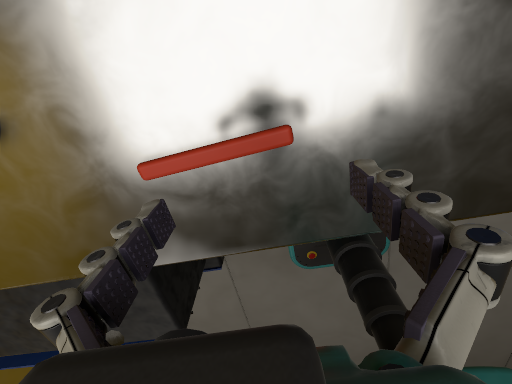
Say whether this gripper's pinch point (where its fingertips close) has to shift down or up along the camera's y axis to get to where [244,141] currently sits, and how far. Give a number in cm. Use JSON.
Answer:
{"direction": "up", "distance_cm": 5.6}

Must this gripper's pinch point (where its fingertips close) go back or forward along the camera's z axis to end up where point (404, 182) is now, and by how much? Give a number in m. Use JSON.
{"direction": "back", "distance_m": 0.043}

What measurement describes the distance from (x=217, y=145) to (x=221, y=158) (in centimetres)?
1.5

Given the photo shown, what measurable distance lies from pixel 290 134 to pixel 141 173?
0.564 ft

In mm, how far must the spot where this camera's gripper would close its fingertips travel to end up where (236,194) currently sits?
143

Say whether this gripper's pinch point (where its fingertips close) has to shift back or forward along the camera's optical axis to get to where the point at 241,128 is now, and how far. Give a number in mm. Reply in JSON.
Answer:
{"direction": "forward", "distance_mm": 103}

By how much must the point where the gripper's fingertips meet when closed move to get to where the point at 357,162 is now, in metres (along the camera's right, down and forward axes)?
(0.057, -0.019, -0.017)

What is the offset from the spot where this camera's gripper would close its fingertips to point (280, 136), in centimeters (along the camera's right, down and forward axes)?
(2.5, -6.0, 9.3)

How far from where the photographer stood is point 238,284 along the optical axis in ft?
5.189

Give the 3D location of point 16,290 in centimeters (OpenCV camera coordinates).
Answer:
(-59.0, 24.3, 57.7)

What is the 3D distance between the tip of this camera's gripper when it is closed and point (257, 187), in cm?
13.6

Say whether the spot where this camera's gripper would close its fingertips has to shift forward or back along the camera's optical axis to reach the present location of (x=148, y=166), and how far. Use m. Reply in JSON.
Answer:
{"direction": "forward", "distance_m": 0.112}

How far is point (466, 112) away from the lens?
0.241 meters

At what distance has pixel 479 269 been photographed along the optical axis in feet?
0.219

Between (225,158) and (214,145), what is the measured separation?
0.018 m

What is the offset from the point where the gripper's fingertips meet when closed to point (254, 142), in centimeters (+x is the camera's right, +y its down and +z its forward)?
(-0.2, -5.5, 9.7)

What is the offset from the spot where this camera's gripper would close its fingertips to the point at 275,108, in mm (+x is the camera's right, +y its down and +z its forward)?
(20, -89, 93)

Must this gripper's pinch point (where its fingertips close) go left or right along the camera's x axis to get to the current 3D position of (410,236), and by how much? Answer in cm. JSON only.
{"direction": "right", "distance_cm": 5.8}

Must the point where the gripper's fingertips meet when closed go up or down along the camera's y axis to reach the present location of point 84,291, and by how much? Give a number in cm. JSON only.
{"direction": "down", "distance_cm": 3.5}

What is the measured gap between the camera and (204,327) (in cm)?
181.1
